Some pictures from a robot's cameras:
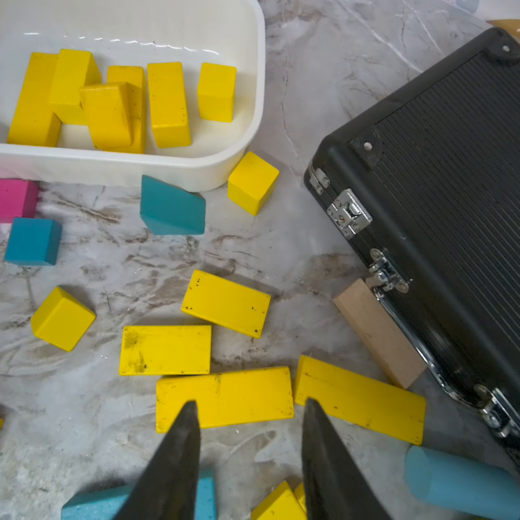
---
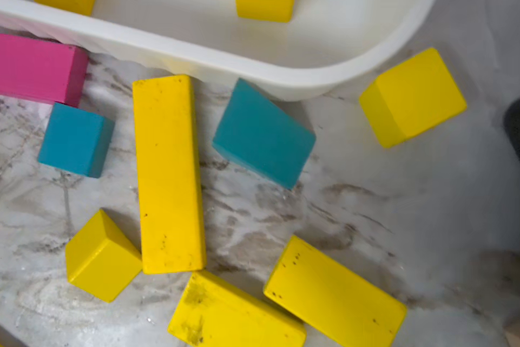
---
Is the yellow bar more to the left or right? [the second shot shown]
left

